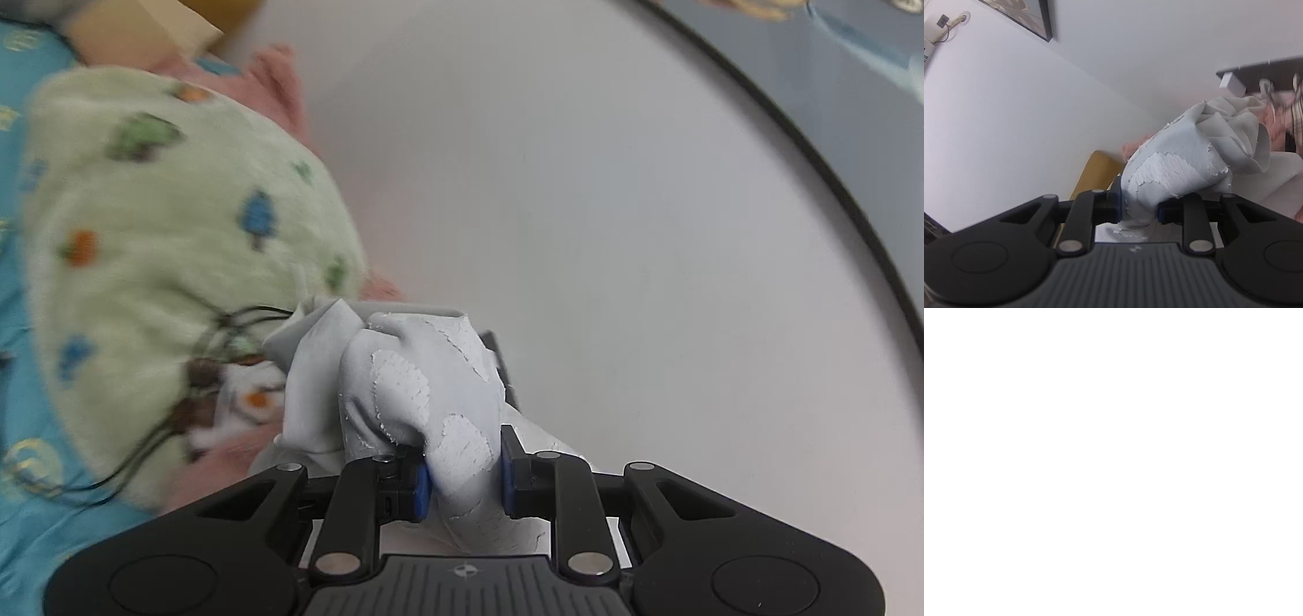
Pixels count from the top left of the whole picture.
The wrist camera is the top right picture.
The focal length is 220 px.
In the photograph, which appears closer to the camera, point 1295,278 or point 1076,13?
point 1295,278

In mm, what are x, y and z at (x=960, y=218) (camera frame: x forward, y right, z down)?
(1331, -1149, 510)

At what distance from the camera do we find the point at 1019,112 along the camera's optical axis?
4.222ft

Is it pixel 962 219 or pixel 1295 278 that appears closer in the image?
pixel 1295 278

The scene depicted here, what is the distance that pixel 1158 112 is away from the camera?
115.7 cm

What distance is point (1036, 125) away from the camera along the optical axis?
1321 mm

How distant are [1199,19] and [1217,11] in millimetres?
51

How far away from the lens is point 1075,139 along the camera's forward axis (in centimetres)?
137.8

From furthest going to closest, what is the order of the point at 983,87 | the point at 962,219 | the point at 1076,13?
the point at 962,219 → the point at 983,87 → the point at 1076,13

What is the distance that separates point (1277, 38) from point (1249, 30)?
0.166 ft

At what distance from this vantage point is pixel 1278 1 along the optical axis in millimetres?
184

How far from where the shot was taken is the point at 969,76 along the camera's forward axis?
46.14 inches

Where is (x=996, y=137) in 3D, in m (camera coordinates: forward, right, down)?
(1.289, -0.753, -0.084)

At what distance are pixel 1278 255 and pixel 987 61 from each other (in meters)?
1.545

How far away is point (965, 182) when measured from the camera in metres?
1.298

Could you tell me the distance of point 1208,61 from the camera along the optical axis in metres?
0.449

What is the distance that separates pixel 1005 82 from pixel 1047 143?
1.565ft
